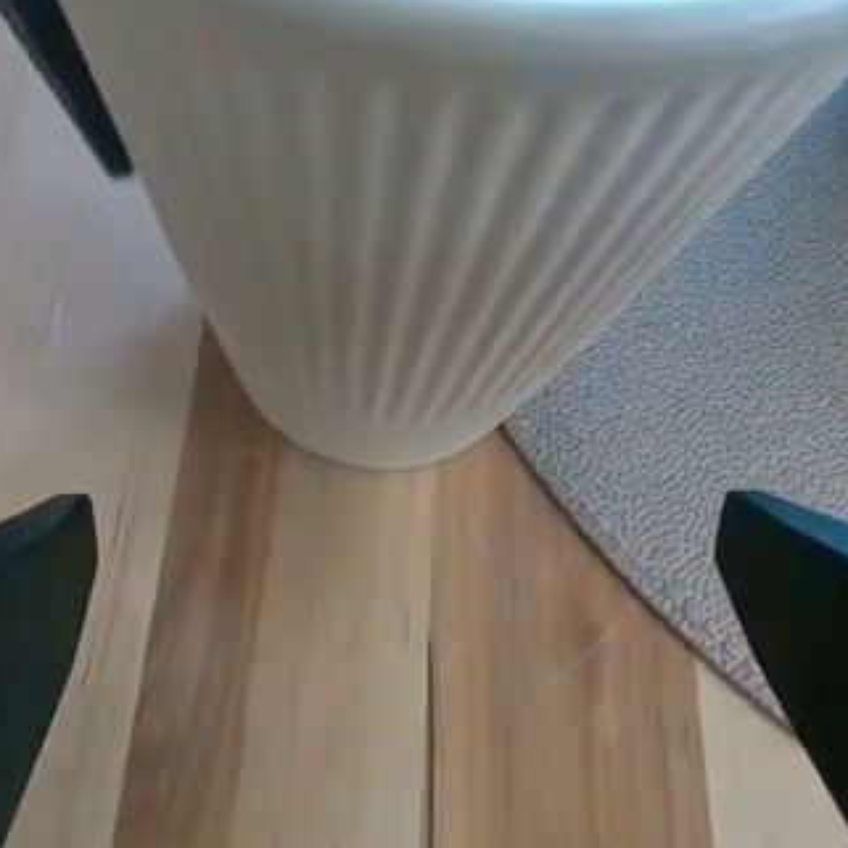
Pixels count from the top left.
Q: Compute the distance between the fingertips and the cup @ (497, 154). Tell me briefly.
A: My estimate: 61 mm.
